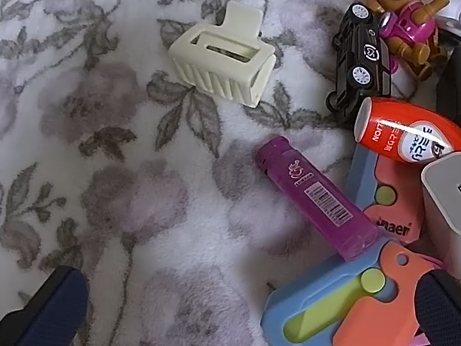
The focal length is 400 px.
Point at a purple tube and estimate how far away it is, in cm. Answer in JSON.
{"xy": [345, 227], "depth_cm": 15.6}
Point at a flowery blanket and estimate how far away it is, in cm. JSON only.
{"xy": [0, 122], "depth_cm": 23.6}
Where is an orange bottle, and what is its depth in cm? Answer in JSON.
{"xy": [402, 131], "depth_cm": 16.5}
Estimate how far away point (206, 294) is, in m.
0.186
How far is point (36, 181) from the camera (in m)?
0.216
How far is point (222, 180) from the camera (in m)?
0.208
